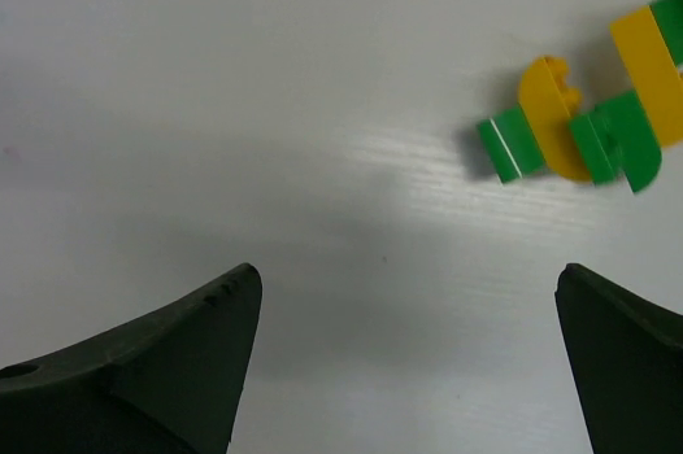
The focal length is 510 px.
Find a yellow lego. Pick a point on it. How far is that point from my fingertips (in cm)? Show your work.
Where the fingertips would meet: pixel (407, 275), depth ~ 14.9 cm
Yellow lego: pixel (551, 101), depth ~ 23.5 cm
Forward = object depth - fingertip depth = 23.5 - 14.9 = 8.6 cm
Right of the fingertips ~ 6.5 cm
Down from the fingertips ~ -6.6 cm
Total distance = sqrt(forward**2 + right**2 + down**2) = sqrt(8.6**2 + 6.5**2 + (-6.6)**2) = 12.6 cm
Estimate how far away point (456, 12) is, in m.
0.274
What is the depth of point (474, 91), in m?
0.276
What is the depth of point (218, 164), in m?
0.266
